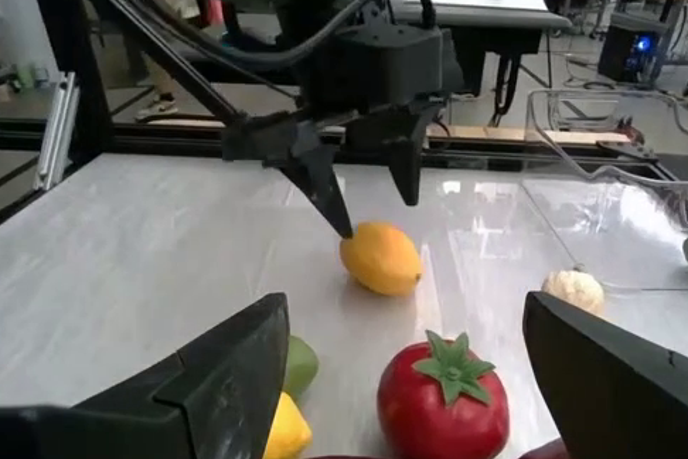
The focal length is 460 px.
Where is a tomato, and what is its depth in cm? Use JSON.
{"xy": [440, 394], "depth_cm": 23.1}
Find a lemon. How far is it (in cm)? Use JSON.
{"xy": [290, 431], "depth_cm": 23.8}
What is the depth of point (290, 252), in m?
0.440
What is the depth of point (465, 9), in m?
0.913
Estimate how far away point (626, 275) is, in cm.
41.7
